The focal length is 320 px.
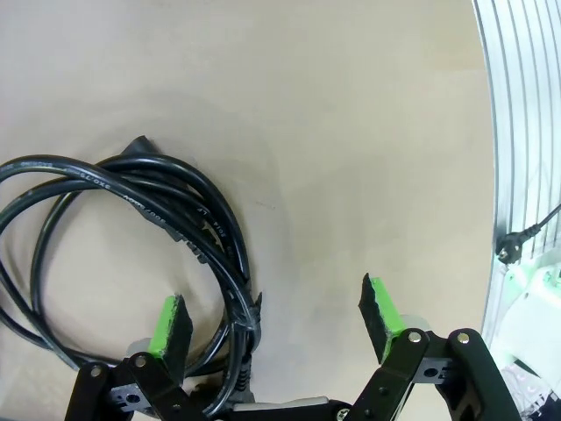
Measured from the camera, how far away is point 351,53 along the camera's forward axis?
0.128 meters

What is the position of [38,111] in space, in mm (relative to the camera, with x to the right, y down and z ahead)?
(-119, -51, 117)

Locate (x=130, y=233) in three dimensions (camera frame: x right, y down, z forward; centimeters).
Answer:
(-7.4, 0.9, 14.3)

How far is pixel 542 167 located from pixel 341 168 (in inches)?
14.69

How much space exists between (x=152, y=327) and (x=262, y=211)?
0.304 ft

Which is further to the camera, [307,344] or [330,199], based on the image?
[307,344]

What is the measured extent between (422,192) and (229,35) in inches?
4.73

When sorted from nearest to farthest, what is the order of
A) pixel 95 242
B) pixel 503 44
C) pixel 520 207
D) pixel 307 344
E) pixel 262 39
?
pixel 262 39
pixel 95 242
pixel 307 344
pixel 503 44
pixel 520 207

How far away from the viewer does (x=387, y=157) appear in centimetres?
14.6

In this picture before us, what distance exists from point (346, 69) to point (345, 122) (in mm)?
24

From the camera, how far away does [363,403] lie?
71 mm

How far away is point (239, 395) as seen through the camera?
6.20 inches

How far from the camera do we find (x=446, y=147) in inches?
5.81

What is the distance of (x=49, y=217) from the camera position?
0.421 ft

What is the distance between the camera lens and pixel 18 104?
113 mm

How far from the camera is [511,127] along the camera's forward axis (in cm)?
30.1

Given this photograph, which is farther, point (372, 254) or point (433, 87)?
point (372, 254)

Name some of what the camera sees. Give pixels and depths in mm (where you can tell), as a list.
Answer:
- worktop (351,132): 140 mm
- coiled cable (202,233)
